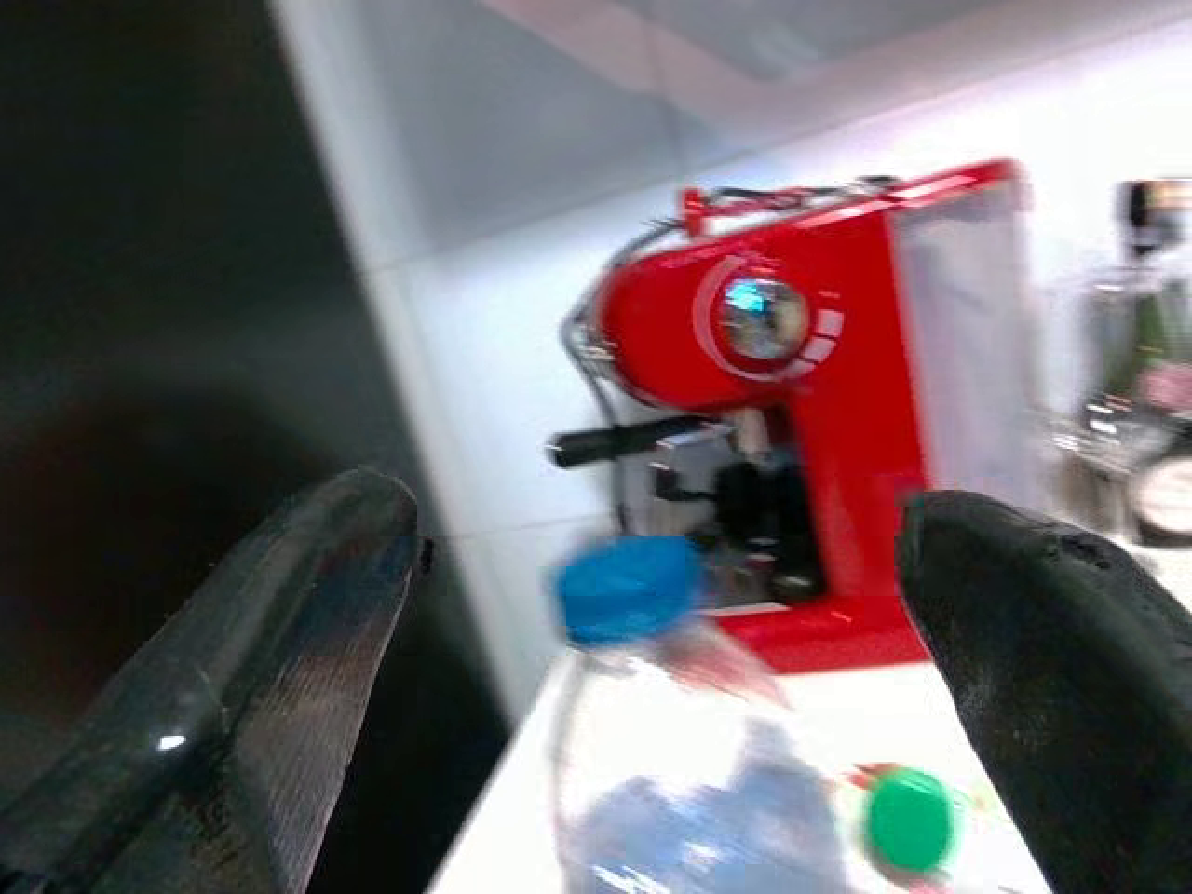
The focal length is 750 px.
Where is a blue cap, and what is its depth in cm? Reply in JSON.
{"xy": [630, 585], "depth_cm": 13.8}
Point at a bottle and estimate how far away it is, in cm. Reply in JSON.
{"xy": [639, 783], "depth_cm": 13.3}
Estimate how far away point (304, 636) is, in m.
0.07
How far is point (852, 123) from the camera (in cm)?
56.6
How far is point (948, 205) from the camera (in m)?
0.38
